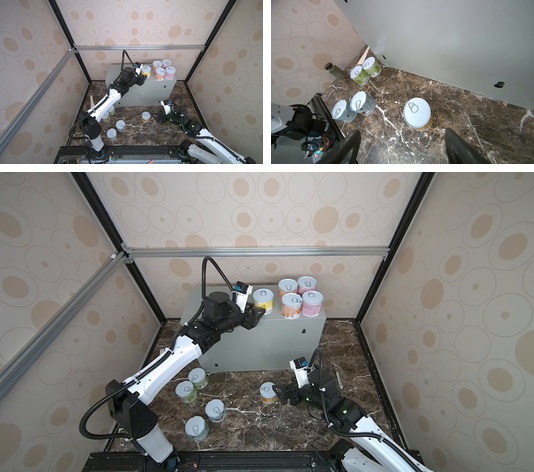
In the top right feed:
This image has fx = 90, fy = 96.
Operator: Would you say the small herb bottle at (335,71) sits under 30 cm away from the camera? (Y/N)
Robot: N
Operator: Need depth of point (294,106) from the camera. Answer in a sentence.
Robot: Point (294,106) appears at a camera distance of 32.9 cm.
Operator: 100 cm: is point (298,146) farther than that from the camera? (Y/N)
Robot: N
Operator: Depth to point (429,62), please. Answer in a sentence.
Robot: The range from the camera to point (429,62) is 27.1 cm.
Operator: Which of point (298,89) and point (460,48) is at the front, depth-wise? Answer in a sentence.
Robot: Checking point (298,89) against point (460,48), the one with less depth is point (460,48).
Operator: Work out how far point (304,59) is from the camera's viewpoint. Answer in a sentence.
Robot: The camera sees point (304,59) at a depth of 52.4 cm.
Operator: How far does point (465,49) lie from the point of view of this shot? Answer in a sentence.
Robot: From the viewpoint of this photo, point (465,49) is 18.0 cm away.
